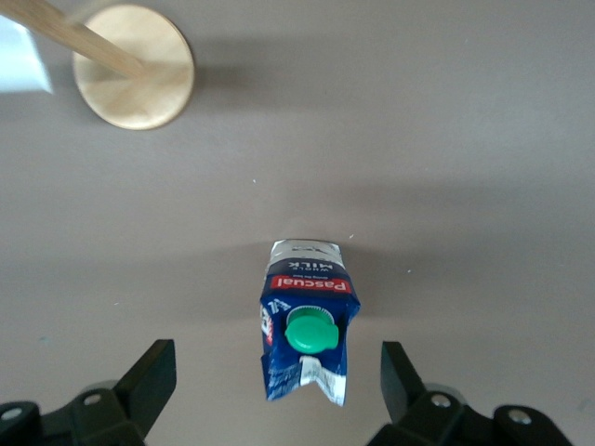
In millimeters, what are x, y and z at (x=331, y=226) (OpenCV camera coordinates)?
(36, -1, 425)

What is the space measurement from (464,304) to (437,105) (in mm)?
241

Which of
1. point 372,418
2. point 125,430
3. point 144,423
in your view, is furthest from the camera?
point 372,418

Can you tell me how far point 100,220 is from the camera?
1.385ft

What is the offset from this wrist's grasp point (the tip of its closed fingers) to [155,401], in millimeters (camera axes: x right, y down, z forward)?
(-43, 2, -33)

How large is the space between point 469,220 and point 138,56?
41.4cm

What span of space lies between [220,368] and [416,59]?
0.435 m

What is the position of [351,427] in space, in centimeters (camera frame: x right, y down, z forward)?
(6.8, 26.8, 47.7)

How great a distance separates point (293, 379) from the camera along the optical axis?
0.817ft

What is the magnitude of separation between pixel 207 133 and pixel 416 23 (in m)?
0.257

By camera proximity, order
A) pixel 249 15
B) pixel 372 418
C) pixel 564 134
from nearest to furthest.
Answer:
pixel 249 15
pixel 564 134
pixel 372 418

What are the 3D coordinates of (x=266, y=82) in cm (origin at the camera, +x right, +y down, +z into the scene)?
(-3.7, -15.9, 39.5)

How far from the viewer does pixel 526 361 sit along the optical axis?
0.460m

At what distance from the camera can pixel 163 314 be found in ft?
1.457

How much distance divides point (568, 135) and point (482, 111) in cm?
10.4

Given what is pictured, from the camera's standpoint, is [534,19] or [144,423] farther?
[534,19]

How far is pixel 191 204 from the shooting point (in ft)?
1.376

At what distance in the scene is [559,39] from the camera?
38.9 cm

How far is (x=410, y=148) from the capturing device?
409 mm

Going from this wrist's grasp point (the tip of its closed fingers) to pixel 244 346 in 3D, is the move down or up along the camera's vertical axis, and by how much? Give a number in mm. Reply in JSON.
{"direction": "down", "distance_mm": 88}

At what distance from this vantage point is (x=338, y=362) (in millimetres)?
244

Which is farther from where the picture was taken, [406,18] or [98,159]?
[98,159]

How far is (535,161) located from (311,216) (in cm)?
26.5

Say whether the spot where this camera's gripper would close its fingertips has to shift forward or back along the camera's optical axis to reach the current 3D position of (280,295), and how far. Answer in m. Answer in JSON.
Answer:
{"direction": "forward", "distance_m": 0.082}

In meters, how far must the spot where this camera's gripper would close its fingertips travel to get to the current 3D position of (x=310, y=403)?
0.349

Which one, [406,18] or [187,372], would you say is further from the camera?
[187,372]

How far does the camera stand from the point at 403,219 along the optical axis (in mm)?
424
